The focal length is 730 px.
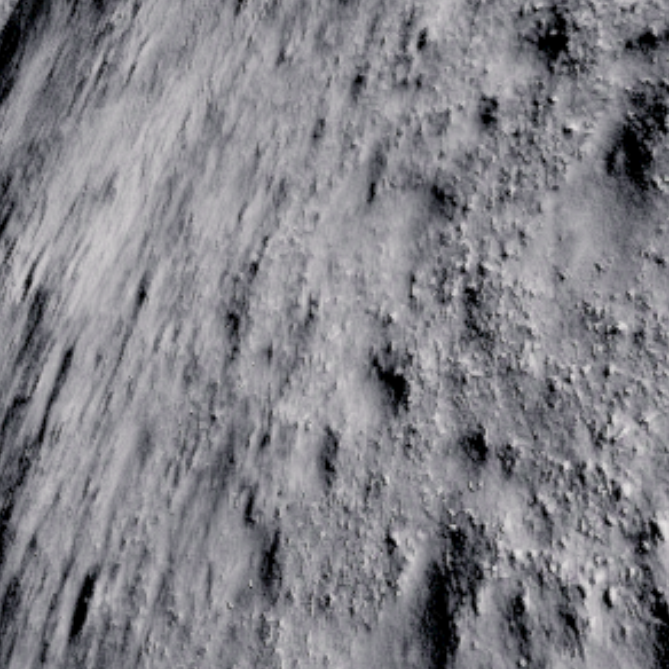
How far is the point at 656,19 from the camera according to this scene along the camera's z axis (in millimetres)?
6378

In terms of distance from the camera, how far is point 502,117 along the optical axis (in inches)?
304

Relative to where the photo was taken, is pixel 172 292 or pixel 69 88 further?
pixel 69 88

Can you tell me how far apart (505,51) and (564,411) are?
480 cm

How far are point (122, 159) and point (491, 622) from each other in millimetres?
18370

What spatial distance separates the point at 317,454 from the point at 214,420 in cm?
251

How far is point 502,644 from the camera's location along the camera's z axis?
5.23 metres

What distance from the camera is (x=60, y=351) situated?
55.2 ft

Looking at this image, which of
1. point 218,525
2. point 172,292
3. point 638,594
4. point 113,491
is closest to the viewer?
point 638,594

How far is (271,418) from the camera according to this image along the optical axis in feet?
29.2

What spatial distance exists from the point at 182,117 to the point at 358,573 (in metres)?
14.2

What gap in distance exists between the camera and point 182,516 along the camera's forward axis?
958 centimetres

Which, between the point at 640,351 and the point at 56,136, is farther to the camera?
the point at 56,136

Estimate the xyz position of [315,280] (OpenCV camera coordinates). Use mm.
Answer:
(-202, -729, 9488)

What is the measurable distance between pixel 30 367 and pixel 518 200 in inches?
557

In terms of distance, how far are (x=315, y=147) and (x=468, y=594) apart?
7561mm

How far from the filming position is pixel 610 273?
18.6 ft

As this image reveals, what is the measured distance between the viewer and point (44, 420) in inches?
610

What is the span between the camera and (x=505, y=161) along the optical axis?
7361 millimetres

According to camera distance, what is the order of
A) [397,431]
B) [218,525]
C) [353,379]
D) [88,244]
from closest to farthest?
1. [397,431]
2. [353,379]
3. [218,525]
4. [88,244]

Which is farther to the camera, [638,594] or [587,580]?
[587,580]

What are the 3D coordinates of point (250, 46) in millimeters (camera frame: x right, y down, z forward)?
(-1872, -6629, 16540)

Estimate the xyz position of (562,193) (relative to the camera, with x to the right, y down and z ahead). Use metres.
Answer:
(2.13, -1.31, 6.48)
